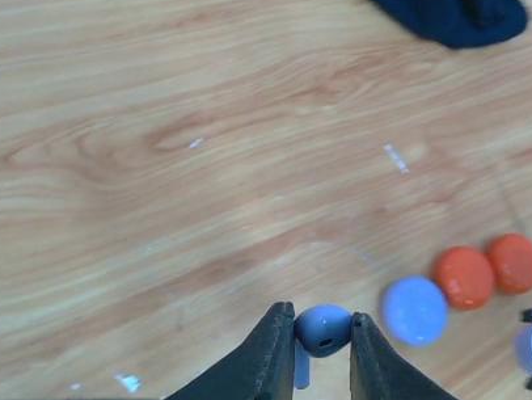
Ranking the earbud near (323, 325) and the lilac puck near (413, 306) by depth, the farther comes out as the lilac puck.
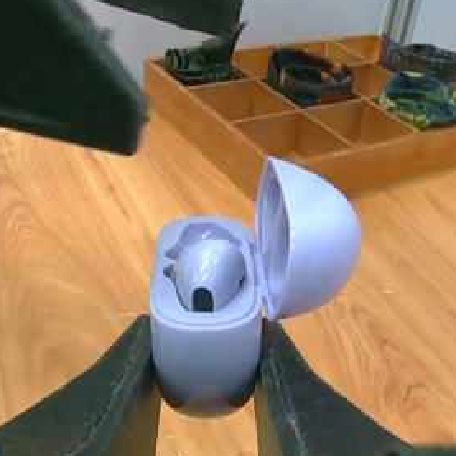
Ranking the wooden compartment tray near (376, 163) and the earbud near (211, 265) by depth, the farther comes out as the wooden compartment tray.
